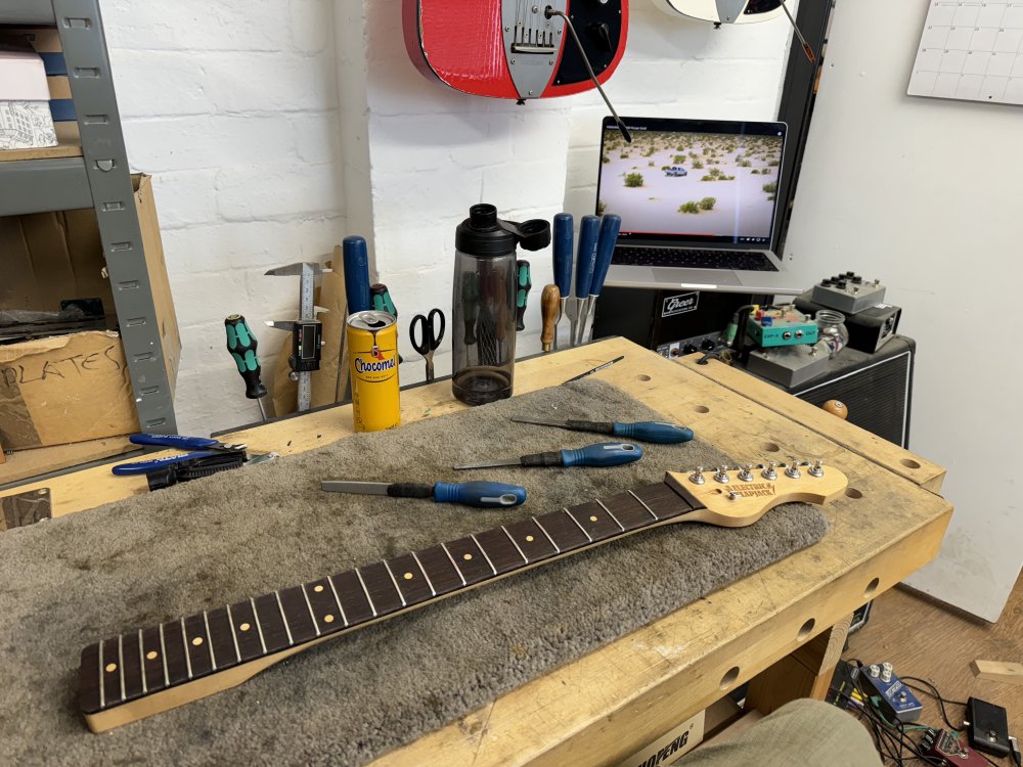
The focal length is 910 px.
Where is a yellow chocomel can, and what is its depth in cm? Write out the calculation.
Pixel: (373, 370)
Edge pixels: (370, 311), (376, 431)
Size in pixels = sqrt((376 - 370)**2 + (431 - 311)**2) = 120 px
True size ~ 13.1 cm
Distance = focal length * true size / size in pixels = 910 * 13.1 / 120 = 99.3 cm
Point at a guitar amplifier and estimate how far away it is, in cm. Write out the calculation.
Pixel: (869, 387)
Edge pixels: (752, 374), (912, 391)
Size in pixels = sqrt((912 - 752)**2 + (391 - 374)**2) = 161 px
True size ~ 25.6 cm
Distance = focal length * true size / size in pixels = 910 * 25.6 / 161 = 144.7 cm
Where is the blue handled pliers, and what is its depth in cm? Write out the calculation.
Pixel: (174, 442)
Edge pixels: (110, 469), (245, 445)
Size in pixels = sqrt((245 - 110)**2 + (469 - 445)**2) = 137 px
True size ~ 14.5 cm
Distance = focal length * true size / size in pixels = 910 * 14.5 / 137 = 96.3 cm
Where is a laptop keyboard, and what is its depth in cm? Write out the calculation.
Pixel: (694, 258)
Edge pixels: (616, 254), (775, 268)
Size in pixels = sqrt((775 - 616)**2 + (268 - 254)**2) = 160 px
True size ~ 25.7 cm
Distance = focal length * true size / size in pixels = 910 * 25.7 / 160 = 146.2 cm
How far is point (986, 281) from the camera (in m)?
1.536
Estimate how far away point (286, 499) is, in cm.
89.8
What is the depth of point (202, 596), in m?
0.791
